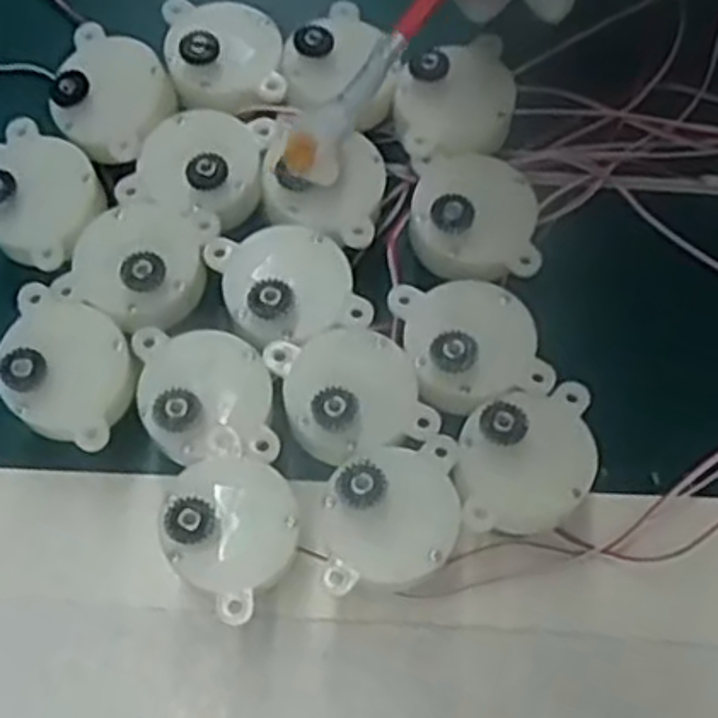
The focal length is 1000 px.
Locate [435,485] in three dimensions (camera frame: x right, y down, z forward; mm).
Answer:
(18, 30, 232)

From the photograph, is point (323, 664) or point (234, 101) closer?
point (323, 664)

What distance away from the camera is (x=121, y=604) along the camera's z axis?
243mm

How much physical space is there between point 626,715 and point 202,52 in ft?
0.66

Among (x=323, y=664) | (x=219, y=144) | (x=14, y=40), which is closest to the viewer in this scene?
(x=323, y=664)

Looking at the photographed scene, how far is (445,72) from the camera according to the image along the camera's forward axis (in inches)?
10.85

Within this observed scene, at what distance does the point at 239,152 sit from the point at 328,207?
29 millimetres

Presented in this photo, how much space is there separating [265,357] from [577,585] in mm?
96

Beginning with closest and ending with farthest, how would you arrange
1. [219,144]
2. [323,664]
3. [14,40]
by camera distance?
1. [323,664]
2. [219,144]
3. [14,40]

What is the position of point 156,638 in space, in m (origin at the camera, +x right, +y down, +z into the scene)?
(-0.050, 0.069, 0.239)

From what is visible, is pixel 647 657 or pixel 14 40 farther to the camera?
pixel 14 40

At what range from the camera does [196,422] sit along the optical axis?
0.768 ft

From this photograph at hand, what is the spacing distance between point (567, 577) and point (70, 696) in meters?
0.12

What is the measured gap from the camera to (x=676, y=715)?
0.23 metres

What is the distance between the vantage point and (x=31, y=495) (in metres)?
0.25

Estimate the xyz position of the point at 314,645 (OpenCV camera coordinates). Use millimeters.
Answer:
(-11, 70, 240)

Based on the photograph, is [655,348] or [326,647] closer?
[326,647]

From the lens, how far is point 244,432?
237 mm

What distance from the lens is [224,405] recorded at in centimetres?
23.9

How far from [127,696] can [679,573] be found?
0.14 m

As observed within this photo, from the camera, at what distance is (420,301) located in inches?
10.04

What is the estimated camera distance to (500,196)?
266 millimetres

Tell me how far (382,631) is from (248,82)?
5.94 inches
